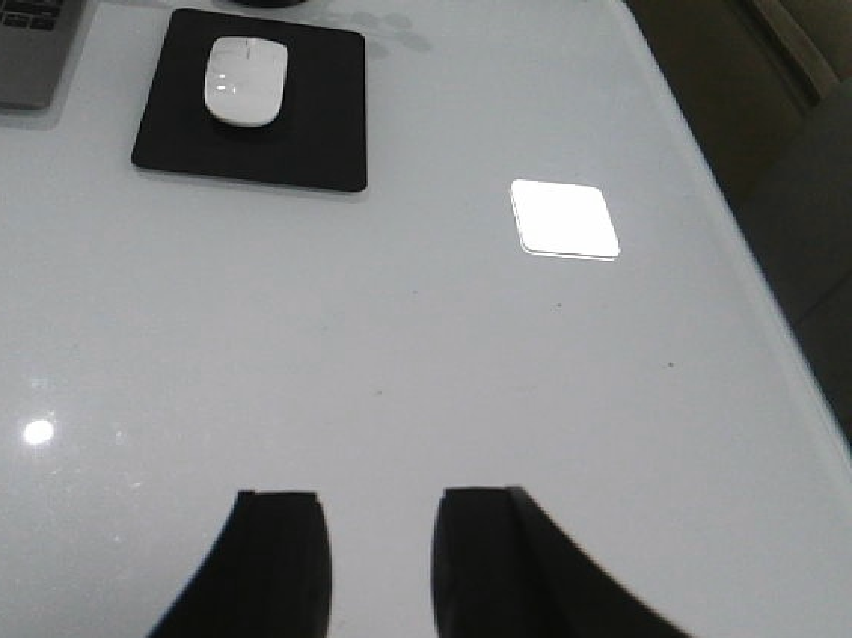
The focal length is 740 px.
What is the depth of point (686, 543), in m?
0.397
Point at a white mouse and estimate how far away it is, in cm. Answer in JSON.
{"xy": [246, 67], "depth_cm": 55.9}
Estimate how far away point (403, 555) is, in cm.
36.9
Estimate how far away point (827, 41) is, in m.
0.990
